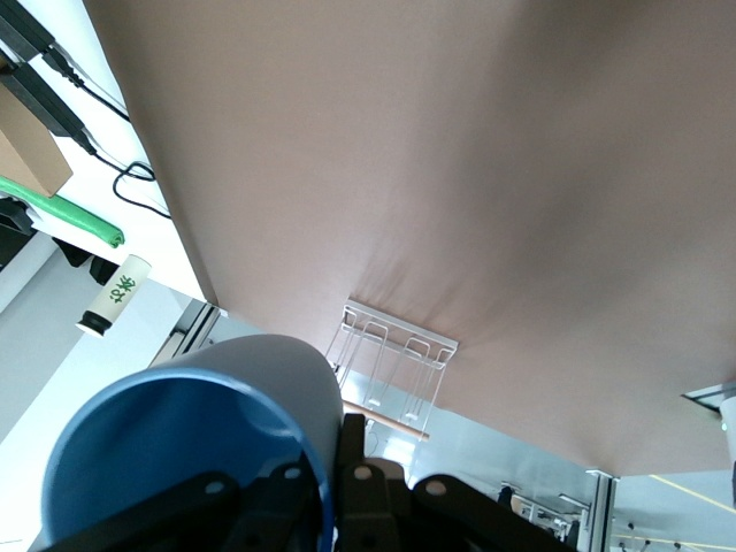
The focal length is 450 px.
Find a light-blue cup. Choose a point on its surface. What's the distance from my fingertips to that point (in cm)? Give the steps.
Where the fingertips would meet: pixel (341, 439), depth ≈ 16.4 cm
Light-blue cup: pixel (236, 407), depth ≈ 19.5 cm
Ahead = object depth − fingertip depth = 19.5 − 16.4 = 3.1 cm
Right of the fingertips ≈ -4.8 cm
Down from the fingertips ≈ -0.3 cm
Total distance = √(ahead² + right² + down²) = √(3.1² + (-4.8)² + (-0.3)²) = 5.7 cm
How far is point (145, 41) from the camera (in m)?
0.489
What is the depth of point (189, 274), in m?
1.076
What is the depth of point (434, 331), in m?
0.833
